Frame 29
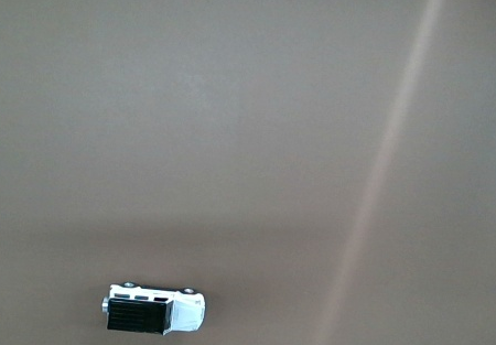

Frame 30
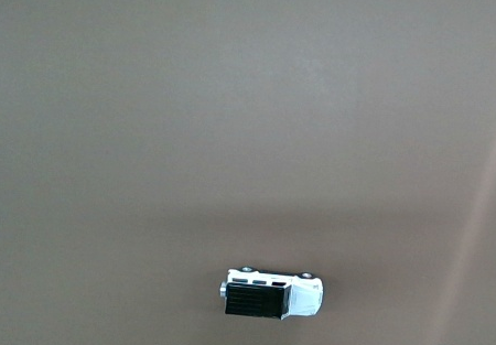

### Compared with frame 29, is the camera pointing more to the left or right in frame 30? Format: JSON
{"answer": "left"}

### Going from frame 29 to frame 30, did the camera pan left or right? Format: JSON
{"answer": "left"}

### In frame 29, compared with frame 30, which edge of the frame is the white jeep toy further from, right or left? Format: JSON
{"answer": "right"}

